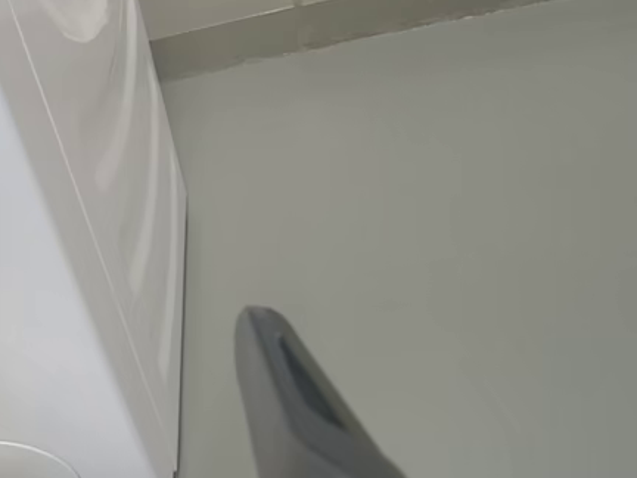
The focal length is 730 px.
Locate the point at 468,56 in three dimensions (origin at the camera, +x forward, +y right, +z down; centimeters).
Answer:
(98.3, 17.5, -22.4)

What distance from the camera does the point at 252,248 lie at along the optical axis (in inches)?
29.64

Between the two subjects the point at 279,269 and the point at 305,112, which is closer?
the point at 279,269

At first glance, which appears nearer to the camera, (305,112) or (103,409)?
(103,409)

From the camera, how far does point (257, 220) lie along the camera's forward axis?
2.580 ft

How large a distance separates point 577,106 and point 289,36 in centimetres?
35.6

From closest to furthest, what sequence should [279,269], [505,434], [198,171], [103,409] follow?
[103,409]
[505,434]
[279,269]
[198,171]

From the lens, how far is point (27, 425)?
43.9cm

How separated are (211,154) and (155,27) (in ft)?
0.793

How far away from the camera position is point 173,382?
1.885ft

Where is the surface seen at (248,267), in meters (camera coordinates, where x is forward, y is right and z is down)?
(0.728, -0.067, 0.029)

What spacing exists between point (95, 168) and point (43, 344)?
11.1 centimetres

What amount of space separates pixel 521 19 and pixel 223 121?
1.303ft

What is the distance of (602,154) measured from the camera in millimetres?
806

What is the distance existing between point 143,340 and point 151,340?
0.020 metres

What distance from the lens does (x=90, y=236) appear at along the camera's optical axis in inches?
15.90

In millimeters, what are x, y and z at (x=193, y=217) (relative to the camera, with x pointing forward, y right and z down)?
(806, -133, -23)

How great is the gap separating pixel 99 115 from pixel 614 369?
16.06 inches

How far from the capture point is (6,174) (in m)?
0.320

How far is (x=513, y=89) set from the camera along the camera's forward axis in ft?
3.007

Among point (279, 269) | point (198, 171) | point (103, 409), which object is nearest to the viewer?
point (103, 409)

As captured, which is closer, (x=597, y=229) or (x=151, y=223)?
(x=151, y=223)

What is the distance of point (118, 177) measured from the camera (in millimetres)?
487
